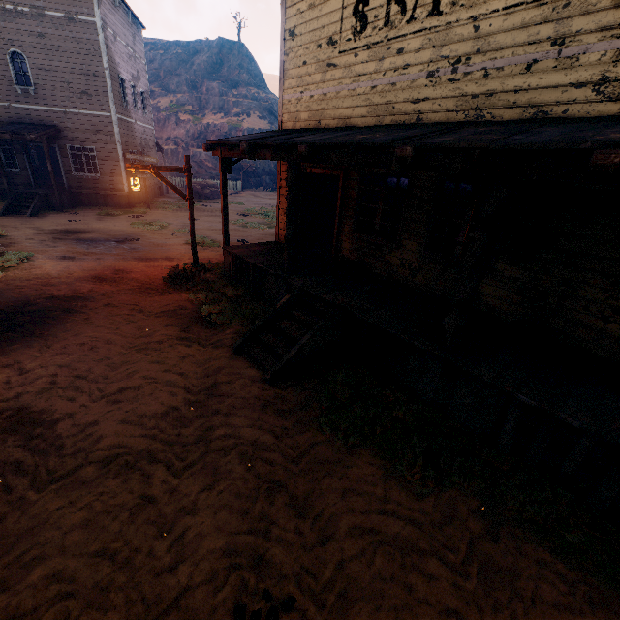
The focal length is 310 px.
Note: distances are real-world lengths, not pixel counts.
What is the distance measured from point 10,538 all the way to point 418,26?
914 centimetres

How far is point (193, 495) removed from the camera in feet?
11.2

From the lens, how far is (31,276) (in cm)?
872

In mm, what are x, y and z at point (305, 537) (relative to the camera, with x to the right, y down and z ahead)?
(-44, 2296, 3133)

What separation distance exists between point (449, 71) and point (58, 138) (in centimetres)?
2066

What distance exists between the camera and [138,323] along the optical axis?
6.78 m

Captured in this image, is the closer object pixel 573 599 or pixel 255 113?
pixel 573 599

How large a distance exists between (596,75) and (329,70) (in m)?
5.25

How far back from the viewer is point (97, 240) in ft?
41.1

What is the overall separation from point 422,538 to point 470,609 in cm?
60

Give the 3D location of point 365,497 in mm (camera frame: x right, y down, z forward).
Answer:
(639, 2151, 3557)

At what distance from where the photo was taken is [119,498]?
10.9ft

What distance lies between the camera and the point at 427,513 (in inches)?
135

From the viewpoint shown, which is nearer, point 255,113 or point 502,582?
point 502,582

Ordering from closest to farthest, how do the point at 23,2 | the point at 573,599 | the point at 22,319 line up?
the point at 573,599 < the point at 22,319 < the point at 23,2

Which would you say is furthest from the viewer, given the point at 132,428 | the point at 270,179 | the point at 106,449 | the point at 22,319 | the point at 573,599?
the point at 270,179

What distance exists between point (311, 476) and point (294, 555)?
864mm

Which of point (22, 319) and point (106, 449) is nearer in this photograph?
point (106, 449)

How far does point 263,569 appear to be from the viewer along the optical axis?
287cm

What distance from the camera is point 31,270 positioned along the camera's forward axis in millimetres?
9047

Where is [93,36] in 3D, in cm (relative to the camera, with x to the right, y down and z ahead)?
(-1086, -1373, 1555)

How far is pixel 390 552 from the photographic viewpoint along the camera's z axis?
3.05m

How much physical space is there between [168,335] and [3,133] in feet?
60.6
